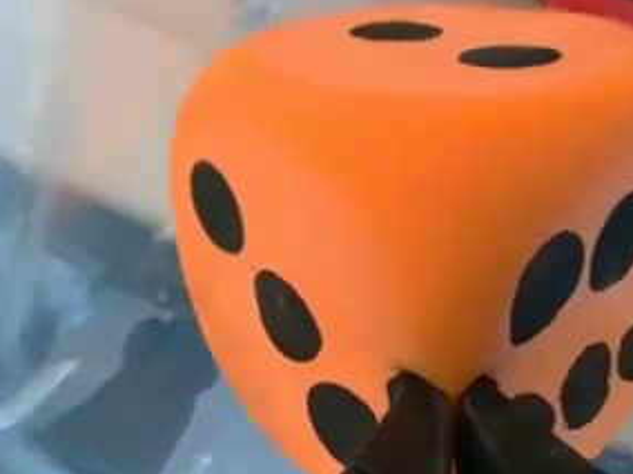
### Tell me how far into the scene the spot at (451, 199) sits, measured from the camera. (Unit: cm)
Depth: 10 centimeters.

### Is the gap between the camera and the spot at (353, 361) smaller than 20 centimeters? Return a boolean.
true

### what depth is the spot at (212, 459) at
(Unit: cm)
33 centimeters from the camera.

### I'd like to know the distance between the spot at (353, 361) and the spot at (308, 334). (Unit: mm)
11 millimeters or so.

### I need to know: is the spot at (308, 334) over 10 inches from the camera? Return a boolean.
false

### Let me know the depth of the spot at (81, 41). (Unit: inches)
Approximately 10 inches.

